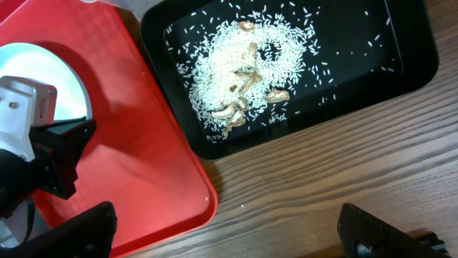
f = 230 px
black tray in frame:
Yes.
